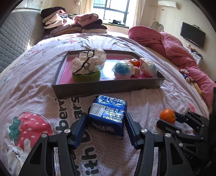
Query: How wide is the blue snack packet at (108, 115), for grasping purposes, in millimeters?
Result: about 50 millimeters
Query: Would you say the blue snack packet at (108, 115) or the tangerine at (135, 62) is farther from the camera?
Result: the tangerine
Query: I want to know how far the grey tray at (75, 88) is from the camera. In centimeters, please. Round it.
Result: about 15 centimeters
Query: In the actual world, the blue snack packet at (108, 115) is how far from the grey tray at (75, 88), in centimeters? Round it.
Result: about 8 centimeters
